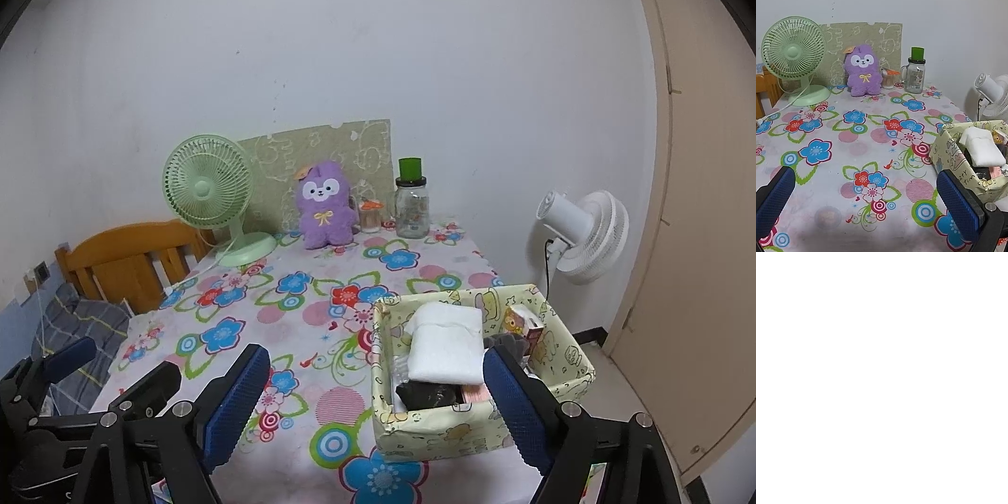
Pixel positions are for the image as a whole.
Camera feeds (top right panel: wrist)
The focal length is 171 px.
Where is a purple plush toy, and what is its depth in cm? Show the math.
Position in the image: (863, 70)
Edge pixels: (846, 73), (879, 68)
Apparent span = sqrt((879 - 846)^2 + (73 - 68)^2) = 33 px
True span: about 13.3 cm
Depth = focal length * true span / apparent span = 171 * 13.3 / 33 = 68.9 cm
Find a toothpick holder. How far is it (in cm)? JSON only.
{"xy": [888, 78], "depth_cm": 70.1}
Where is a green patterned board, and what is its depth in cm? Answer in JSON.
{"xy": [863, 36], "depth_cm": 67.8}
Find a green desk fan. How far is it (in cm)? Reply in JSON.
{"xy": [793, 59], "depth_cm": 47.4}
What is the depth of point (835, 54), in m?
0.705
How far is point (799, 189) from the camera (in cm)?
30.4
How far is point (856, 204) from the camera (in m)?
0.280
